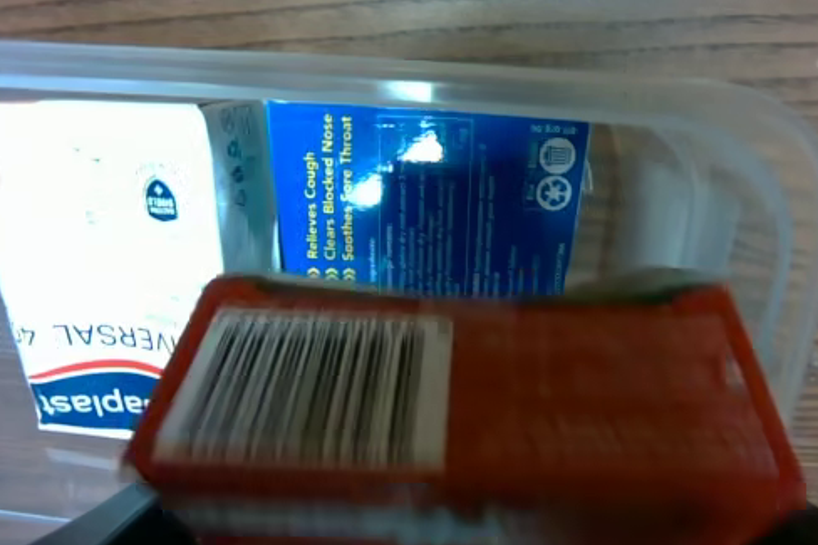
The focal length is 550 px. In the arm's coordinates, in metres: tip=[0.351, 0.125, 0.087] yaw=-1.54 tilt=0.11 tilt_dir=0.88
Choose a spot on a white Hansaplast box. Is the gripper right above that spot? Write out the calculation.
White Hansaplast box: pixel (91, 175)
Spot straight below the gripper: (471, 300)
Offset right in the picture ≈ -0.101 m
Offset up in the picture ≈ 0.033 m
Picture right, in the arm's axes = (cos(yaw), sin(yaw)) = (cos(-1.54), sin(-1.54)) = (0.031, -1.000)
Picture up, in the arm's axes = (-sin(yaw), cos(yaw)) = (1.000, 0.031)
Move = offset right · picture right + offset up · picture up = -0.101 · (0.031, -1.000) + 0.033 · (1.000, 0.031) = (0.030, 0.102) m
Target = tip + move = (0.351, 0.125) + (0.030, 0.102) = (0.381, 0.227) m
Distance to move = √(0.030² + 0.102²) = 0.106 m
Lined up (within 0.02 m)? 0.106 ≥ 0.02, so no
